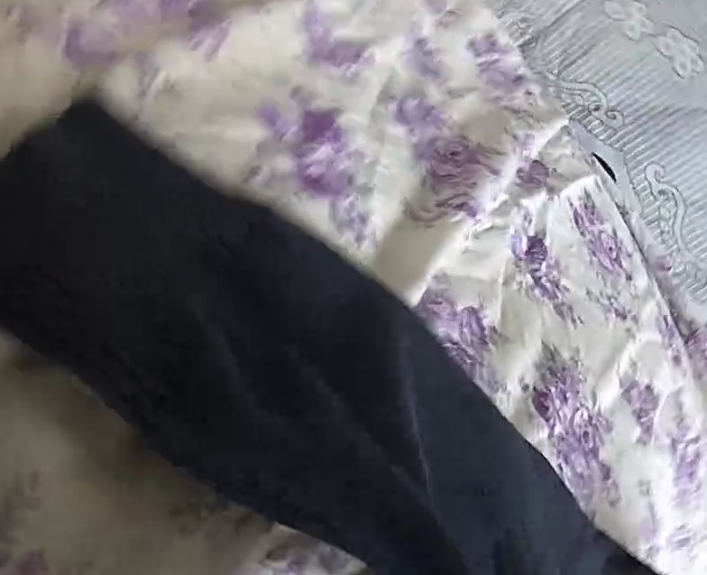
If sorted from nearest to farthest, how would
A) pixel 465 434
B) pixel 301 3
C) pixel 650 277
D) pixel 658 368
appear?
pixel 465 434 → pixel 301 3 → pixel 658 368 → pixel 650 277

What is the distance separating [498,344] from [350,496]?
0.118m

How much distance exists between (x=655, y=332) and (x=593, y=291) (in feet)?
0.252

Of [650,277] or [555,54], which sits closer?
[650,277]

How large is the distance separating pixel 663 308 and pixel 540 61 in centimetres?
28.2

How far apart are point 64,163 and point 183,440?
0.217 ft

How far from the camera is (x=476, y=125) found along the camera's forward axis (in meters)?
0.294

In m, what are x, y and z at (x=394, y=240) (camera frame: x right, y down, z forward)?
(0.014, -0.016, 0.189)

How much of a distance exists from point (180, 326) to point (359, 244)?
0.258 ft

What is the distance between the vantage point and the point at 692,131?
17.36 inches

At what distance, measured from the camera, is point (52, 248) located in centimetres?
9.9

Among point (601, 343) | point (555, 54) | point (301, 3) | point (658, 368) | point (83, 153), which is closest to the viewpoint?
point (83, 153)

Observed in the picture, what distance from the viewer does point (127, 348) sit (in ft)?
0.326

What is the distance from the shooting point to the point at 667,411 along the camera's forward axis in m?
0.302

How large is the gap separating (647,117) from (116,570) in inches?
21.18

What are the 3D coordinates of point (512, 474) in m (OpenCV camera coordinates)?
(0.048, 0.056, 0.157)

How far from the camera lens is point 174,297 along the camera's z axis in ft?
0.360

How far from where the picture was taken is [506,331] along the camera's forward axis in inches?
8.46

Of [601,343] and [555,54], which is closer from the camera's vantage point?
[601,343]

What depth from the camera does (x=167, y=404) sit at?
0.326 ft

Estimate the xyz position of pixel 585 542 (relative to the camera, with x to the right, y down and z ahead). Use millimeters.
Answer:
(83, 90, 172)

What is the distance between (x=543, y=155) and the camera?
1.099 ft
